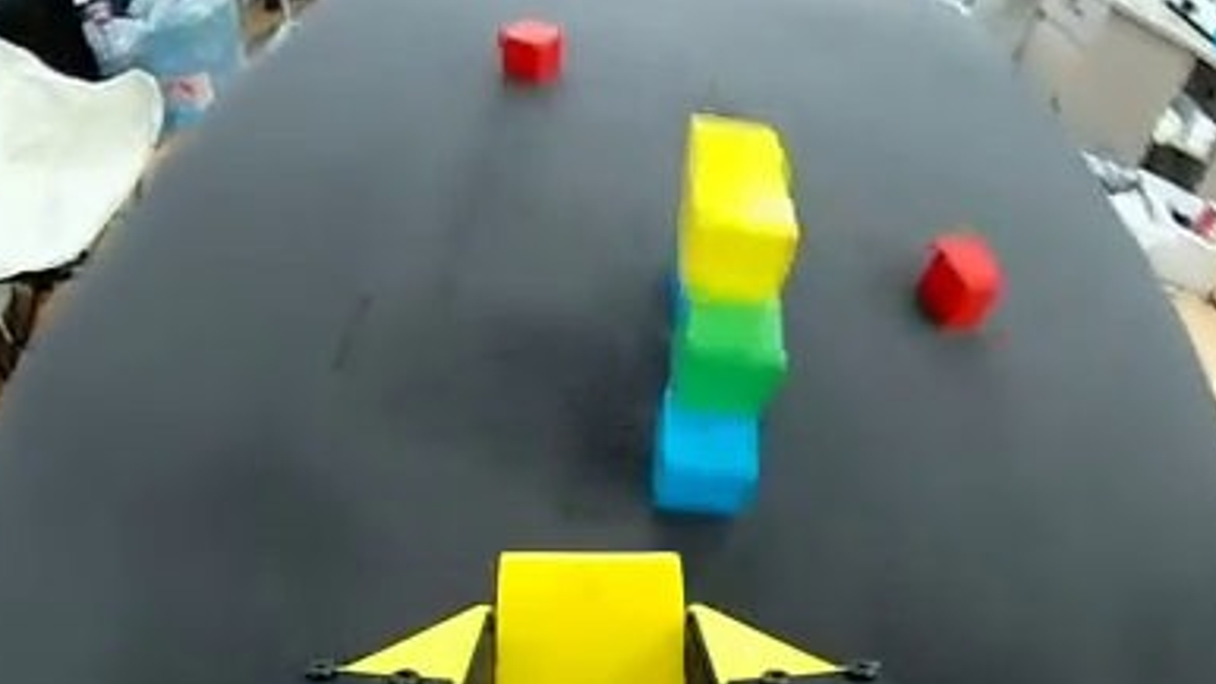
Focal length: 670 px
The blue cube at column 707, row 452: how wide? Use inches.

1.3 inches, roughly.

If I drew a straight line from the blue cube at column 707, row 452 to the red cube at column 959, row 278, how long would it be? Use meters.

Approximately 0.165 meters.

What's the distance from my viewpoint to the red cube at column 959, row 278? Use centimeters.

Estimated at 27.5 centimeters.

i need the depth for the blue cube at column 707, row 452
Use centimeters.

Depth: 21.0 centimeters.

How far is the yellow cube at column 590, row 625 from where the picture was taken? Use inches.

Somewhere near 4.0 inches.

